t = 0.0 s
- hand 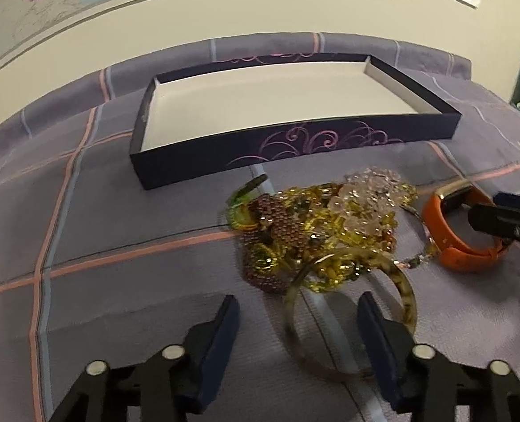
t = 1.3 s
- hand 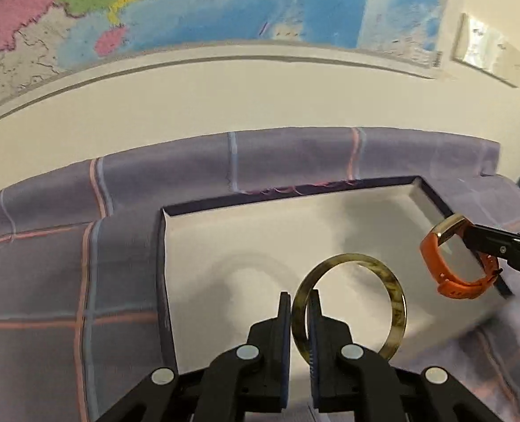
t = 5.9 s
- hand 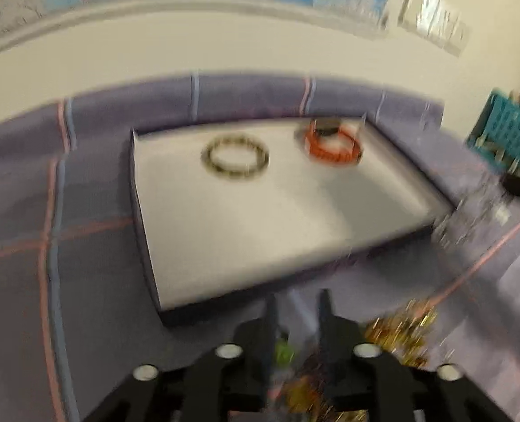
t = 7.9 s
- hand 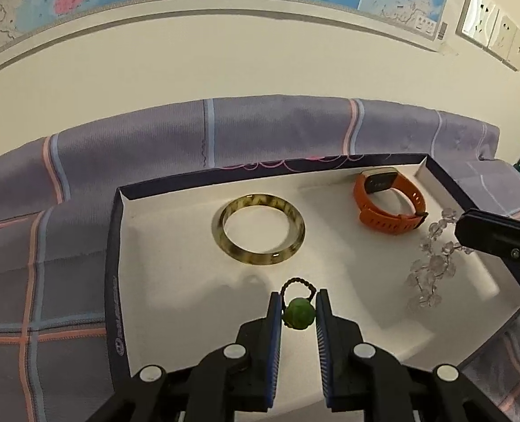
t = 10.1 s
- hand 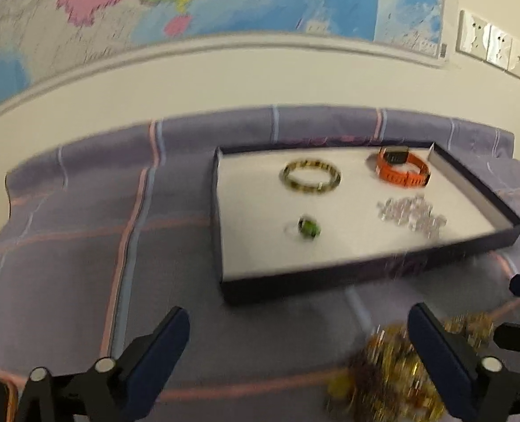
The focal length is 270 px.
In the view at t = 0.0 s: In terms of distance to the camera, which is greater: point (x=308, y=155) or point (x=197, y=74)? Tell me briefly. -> Point (x=197, y=74) is further.
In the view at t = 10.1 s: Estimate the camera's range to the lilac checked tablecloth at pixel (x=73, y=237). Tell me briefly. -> It's about 0.228 m away.
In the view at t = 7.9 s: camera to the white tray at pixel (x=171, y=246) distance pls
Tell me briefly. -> Looks like 0.182 m.
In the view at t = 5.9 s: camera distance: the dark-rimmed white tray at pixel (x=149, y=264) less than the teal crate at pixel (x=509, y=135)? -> Yes.
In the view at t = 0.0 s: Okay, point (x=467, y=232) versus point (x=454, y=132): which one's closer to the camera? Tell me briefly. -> Point (x=467, y=232) is closer to the camera.
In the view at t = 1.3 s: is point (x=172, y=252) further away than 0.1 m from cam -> Yes.
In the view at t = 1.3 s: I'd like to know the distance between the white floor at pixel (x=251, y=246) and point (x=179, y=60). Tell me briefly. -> My estimate is 0.210 m.
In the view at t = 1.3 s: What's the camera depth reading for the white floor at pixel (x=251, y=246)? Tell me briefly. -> Close to 0.248 m.
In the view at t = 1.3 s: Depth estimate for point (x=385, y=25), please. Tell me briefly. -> Around 0.258 m.
